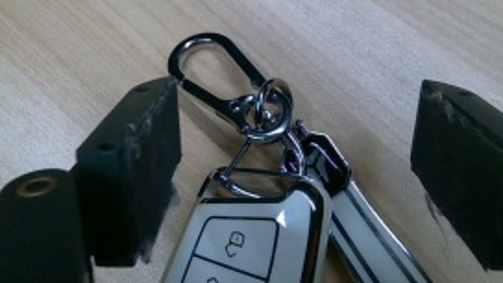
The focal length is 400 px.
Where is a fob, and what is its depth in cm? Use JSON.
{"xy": [246, 263], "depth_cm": 9.1}
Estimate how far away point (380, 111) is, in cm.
12.4
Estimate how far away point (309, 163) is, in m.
0.114
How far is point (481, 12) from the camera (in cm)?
13.1
